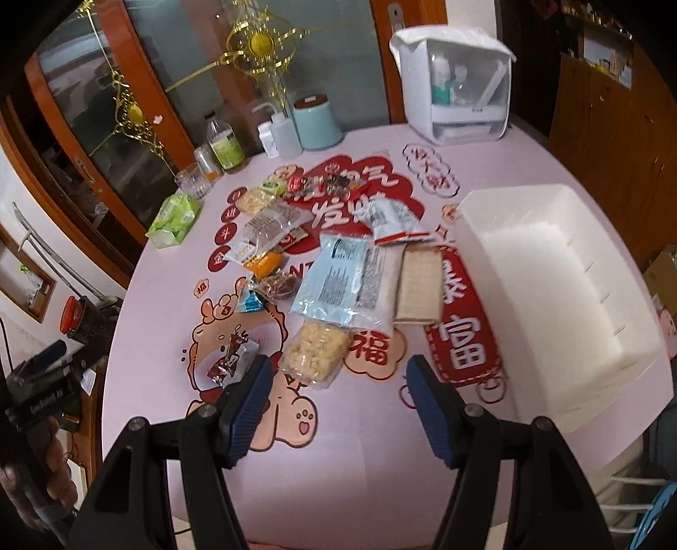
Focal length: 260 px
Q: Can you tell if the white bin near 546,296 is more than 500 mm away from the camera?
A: No.
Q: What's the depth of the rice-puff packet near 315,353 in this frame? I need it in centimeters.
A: 30 cm.
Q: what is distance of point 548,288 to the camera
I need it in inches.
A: 12 in.
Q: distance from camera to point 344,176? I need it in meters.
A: 0.51 m.
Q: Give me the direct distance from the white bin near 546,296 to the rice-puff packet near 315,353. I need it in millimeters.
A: 338 mm.
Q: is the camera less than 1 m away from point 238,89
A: Yes.
